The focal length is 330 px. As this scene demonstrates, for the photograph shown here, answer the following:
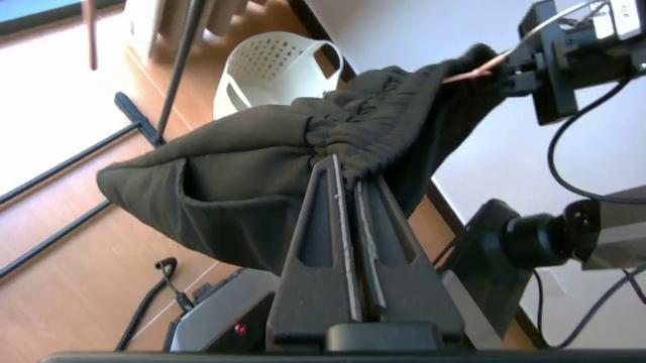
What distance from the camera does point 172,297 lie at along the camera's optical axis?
41.46 inches

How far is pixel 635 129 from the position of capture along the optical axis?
3.325 feet

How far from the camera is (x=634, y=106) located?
98.9 cm

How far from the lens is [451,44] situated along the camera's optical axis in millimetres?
1226

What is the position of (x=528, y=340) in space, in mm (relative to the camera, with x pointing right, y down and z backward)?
(1144, 861, -1767)

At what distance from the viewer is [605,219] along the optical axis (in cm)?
43.1

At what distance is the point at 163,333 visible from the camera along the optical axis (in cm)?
101.4

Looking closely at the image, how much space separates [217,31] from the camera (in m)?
1.311

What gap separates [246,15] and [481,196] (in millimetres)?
1361

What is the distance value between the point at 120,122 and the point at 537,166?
155.4 centimetres

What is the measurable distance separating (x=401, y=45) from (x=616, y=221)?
3.707ft

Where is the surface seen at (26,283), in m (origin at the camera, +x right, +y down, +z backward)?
(-0.792, 0.275, -0.886)

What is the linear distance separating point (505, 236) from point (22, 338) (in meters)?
1.177

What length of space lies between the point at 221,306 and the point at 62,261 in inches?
18.60

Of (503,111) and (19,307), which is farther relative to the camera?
(503,111)

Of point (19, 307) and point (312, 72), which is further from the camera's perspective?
point (312, 72)

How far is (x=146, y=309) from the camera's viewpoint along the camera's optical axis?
1.017 m

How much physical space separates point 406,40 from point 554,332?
5.130ft

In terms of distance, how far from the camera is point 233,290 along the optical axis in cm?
97.6

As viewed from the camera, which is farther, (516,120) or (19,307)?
(516,120)

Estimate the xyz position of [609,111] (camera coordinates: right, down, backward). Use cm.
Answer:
(93.1, -22.9, -103.7)
